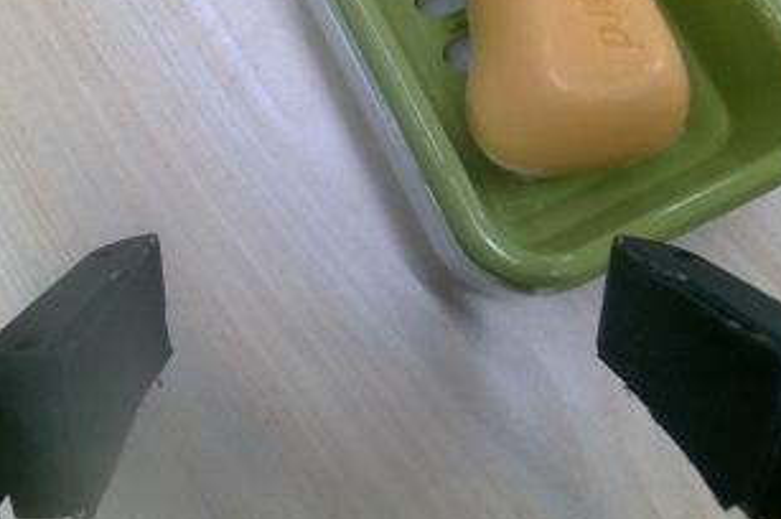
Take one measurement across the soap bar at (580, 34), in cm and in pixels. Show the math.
Actual size ≈ 4.1 cm
Endpoints: (470, 55), (663, 19)
Size in the image = √((663 - 470)² + (55 - 19)²) = 196 px
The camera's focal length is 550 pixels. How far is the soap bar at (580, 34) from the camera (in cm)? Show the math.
Distance = focal length × actual size / size in the image = 550 × 4.1 / 196 = 11.5 cm
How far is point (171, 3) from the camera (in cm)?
16.2
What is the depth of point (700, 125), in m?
0.142
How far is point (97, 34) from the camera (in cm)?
16.0
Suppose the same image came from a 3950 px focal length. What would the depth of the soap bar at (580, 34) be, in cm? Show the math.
Distance = focal length × actual size / size in the image = 3950 × 4.1 / 196 = 82.6 cm
